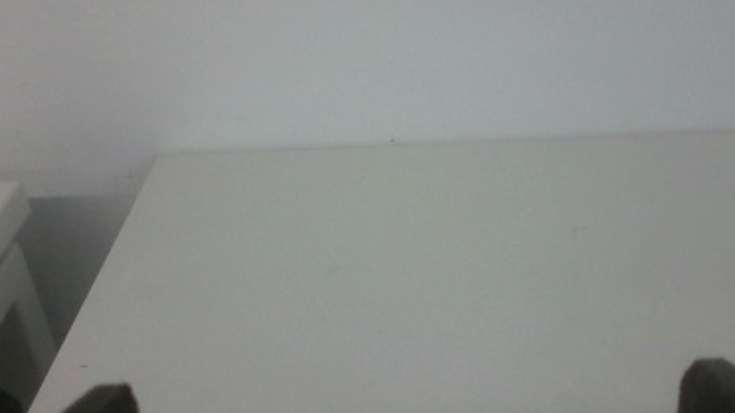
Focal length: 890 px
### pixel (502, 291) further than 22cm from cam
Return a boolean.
true

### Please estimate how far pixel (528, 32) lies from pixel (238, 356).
The distance is about 30.1cm.

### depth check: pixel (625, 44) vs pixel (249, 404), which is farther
That would be pixel (625, 44).

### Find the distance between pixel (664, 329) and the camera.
46.8cm, roughly.

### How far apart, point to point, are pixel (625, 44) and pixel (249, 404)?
They're about 35.5cm apart.

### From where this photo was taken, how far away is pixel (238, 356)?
Estimated at 46.9cm.

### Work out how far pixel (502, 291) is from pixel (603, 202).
It comes to 12.5cm.

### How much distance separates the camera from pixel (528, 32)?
Its depth is about 61.0cm.

